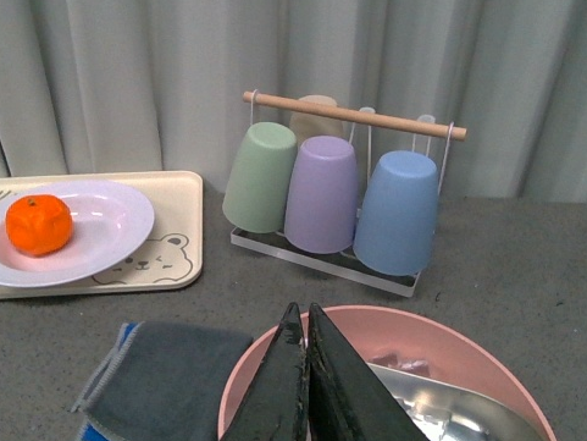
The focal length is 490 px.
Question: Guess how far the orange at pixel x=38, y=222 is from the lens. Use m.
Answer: 0.565 meters

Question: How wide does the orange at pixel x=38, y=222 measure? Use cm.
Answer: 7.6 centimeters

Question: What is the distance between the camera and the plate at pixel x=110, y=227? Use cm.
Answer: 64.6 centimeters

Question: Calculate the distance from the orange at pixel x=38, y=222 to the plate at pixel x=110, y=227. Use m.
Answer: 0.102 meters

